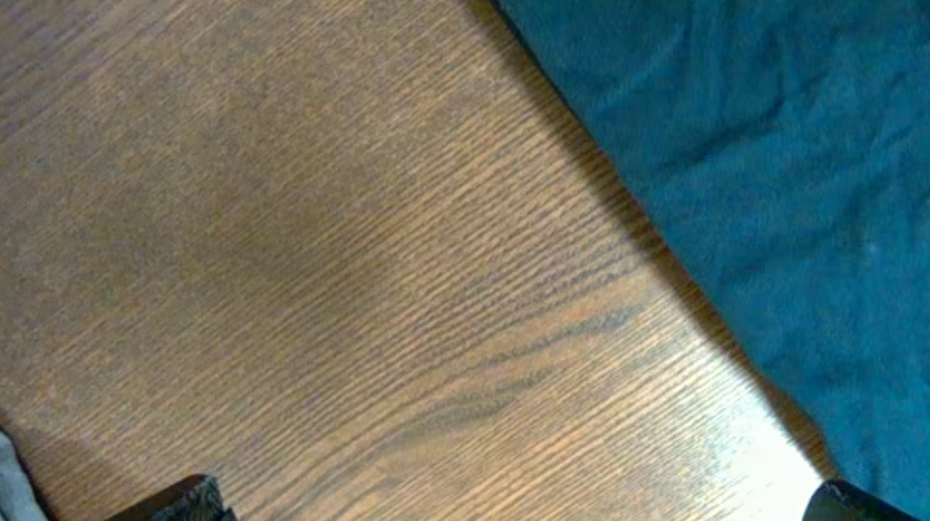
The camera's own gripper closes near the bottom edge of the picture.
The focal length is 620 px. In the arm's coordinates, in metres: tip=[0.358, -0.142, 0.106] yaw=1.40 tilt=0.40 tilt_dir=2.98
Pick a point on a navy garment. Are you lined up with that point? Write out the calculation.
Navy garment: pixel (850, 100)
Where the gripper would land: (517, 375)
Gap right in the image ≈ 0.100 m
Gap up in the image ≈ 0.087 m
Image right, in the arm's axes = (cos(yaw), sin(yaw)) = (cos(1.40), sin(1.40)) = (0.170, 0.985)
Image up, in the arm's axes = (-sin(yaw), cos(yaw)) = (-0.985, 0.170)
Move = gap right * image right + gap up * image up = 0.100 * (0.170, 0.985) + 0.087 * (-0.985, 0.170) = (-0.069, 0.113) m
New position = tip + move = (0.358, -0.142) + (-0.069, 0.113) = (0.289, -0.029) m
Distance to move = sqrt((-0.069)^2 + 0.113^2) = 0.132 m
Lined up (within 0.02 m)? 0.132 >= 0.02, so no
